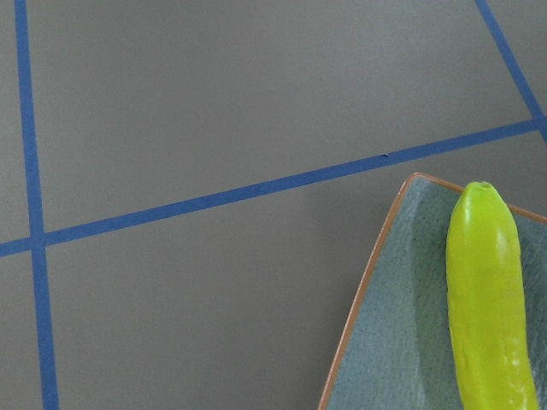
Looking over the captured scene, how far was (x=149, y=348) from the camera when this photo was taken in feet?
0.898

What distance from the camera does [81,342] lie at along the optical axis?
0.274 meters

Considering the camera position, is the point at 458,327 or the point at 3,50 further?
the point at 3,50

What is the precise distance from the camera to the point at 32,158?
31.2 cm

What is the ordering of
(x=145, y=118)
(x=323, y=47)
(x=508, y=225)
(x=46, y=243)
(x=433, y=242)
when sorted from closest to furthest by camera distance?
1. (x=508, y=225)
2. (x=433, y=242)
3. (x=46, y=243)
4. (x=145, y=118)
5. (x=323, y=47)

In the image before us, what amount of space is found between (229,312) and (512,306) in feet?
0.574

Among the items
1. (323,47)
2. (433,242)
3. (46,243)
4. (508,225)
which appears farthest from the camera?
(323,47)

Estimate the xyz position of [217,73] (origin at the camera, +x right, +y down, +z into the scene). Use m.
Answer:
(-0.047, -0.112, 0.335)

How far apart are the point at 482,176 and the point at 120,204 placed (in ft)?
0.925

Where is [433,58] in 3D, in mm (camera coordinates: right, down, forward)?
(138, -128, 341)

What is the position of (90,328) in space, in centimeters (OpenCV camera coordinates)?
(-12.8, 8.5, 27.7)

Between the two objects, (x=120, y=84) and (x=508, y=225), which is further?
(x=120, y=84)

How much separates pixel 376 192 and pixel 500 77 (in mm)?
154

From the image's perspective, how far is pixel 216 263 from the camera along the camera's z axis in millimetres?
290

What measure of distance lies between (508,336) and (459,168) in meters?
0.144

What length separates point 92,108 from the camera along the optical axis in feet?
1.066

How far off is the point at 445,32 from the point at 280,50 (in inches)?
5.80

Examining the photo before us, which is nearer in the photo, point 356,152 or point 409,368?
point 409,368

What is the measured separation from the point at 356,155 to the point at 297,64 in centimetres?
9.5

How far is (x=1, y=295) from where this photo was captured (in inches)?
11.12

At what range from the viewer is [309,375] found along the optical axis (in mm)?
270

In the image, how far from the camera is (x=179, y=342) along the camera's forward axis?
27.5 centimetres

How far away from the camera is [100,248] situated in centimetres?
29.3
